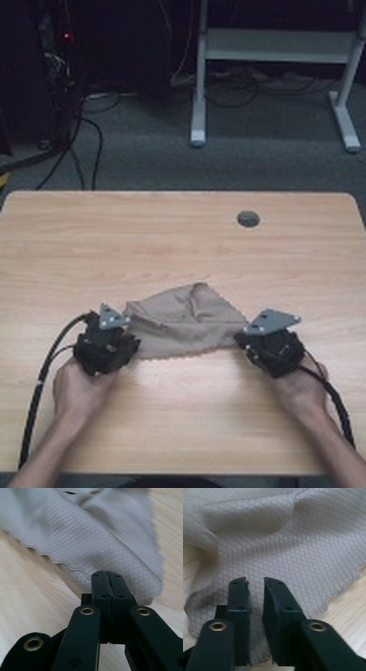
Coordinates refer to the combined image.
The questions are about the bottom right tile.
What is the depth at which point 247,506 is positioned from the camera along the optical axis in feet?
0.33

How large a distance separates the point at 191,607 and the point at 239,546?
40 mm

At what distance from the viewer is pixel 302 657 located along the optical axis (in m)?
0.07

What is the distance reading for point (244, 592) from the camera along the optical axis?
83 millimetres

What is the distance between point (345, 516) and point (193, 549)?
98mm

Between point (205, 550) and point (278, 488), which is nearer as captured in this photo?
point (205, 550)

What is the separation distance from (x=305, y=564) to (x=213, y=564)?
50mm

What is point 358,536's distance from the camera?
0.14 m

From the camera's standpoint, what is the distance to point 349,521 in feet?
0.46

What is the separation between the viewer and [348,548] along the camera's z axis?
12.9cm

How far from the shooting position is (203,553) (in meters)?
0.11

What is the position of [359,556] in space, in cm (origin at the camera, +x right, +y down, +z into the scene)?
(4.8, -1.3, 12.8)

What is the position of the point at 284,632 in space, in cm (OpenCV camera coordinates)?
(0.3, 1.9, 7.4)

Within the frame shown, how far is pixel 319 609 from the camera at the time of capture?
103 mm

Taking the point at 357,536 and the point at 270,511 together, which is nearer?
the point at 270,511

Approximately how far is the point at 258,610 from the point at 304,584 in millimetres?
28

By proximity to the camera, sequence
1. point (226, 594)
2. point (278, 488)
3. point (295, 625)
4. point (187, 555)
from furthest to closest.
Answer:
point (278, 488), point (187, 555), point (226, 594), point (295, 625)

